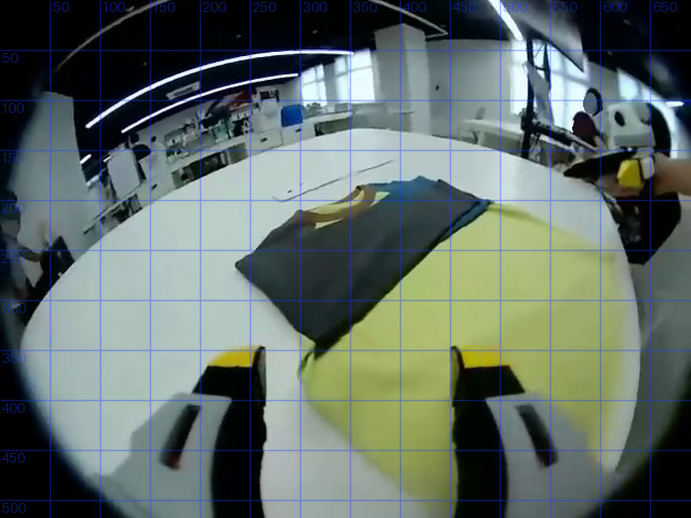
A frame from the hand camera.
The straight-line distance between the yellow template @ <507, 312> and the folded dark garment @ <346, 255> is 17.2 centimetres.
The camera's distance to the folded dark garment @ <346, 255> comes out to 24.2 centimetres.
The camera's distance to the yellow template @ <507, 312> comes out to 16.3 centimetres.
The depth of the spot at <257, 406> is 7.6 centimetres.
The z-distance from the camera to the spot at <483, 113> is 249.4 centimetres.
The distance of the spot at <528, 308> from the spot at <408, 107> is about 453.4 centimetres.
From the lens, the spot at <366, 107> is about 235.2 centimetres away.
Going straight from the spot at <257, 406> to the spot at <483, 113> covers 376.0 centimetres.
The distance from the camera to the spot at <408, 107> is 359.2 centimetres.
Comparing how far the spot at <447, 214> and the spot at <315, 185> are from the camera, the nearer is the spot at <447, 214>.
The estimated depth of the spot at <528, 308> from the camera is 16.2 centimetres.
